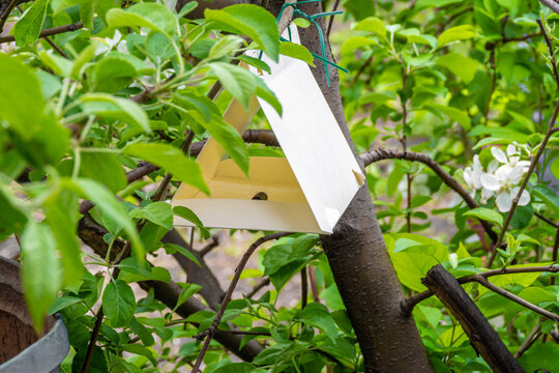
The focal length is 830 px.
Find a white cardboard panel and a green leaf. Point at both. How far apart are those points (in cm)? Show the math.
White cardboard panel: at (312, 140), depth ≈ 87.8 cm
Green leaf: at (39, 271), depth ≈ 53.9 cm
Gap in the image plane ≈ 21.7 cm
Depth gap = 87.8 − 53.9 = 33.9 cm
Total distance = √(gap in the image plane² + depth gap²) = √(21.7² + 33.9²) = 40.3 cm
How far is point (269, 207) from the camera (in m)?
0.903
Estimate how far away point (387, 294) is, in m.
1.055
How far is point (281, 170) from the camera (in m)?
1.005
